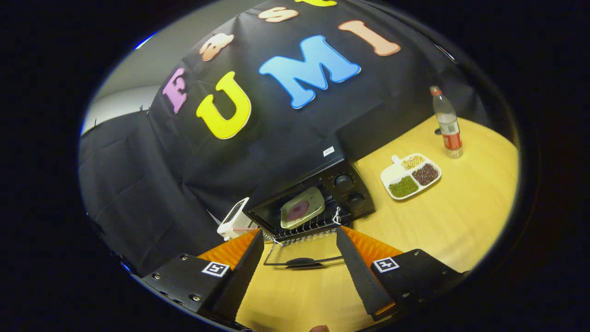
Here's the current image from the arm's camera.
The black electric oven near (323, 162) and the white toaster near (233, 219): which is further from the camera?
the white toaster

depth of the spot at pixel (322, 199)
approximately 376 mm

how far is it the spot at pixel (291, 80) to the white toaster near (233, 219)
approximately 637 mm

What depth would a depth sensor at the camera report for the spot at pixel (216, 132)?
approximately 640 mm

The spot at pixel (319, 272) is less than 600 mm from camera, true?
yes

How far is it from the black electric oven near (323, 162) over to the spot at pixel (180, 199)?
approximately 1061 mm

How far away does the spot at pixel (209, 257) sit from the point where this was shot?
approximately 75 mm

